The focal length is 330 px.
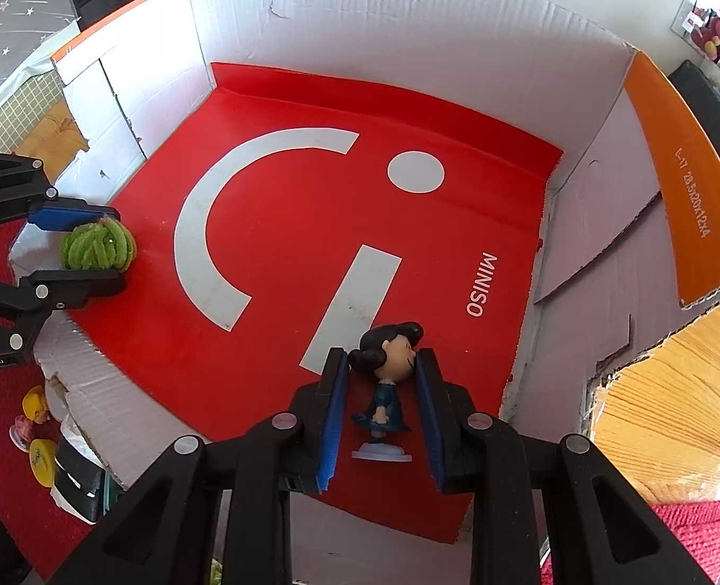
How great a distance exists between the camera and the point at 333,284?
147 millimetres

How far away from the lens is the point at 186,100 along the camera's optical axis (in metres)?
0.19

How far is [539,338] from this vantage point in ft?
0.43

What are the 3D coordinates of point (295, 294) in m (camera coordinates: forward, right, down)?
(0.145, -0.029, 0.001)

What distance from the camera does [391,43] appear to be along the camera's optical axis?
0.14 meters

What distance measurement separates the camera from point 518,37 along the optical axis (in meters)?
0.11

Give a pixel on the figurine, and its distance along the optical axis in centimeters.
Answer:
[387, 387], 11.0 centimeters

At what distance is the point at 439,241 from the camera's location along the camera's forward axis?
0.510 feet

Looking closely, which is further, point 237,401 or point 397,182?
point 397,182

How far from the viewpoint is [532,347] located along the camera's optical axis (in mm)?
132

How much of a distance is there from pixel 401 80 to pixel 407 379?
0.526 feet

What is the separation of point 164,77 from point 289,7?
10.1 cm

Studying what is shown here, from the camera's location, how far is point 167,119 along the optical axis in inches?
7.28

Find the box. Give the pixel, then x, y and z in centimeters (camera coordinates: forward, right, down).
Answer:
(327, 7), at (13.2, -2.1, -16.0)

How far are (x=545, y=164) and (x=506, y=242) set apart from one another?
5.9 cm

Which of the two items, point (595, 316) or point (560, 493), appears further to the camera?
point (595, 316)

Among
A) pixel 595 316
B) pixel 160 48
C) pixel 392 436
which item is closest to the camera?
pixel 595 316

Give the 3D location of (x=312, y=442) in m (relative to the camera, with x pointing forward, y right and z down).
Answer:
(0.076, -0.012, 0.038)

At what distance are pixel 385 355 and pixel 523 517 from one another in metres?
0.07
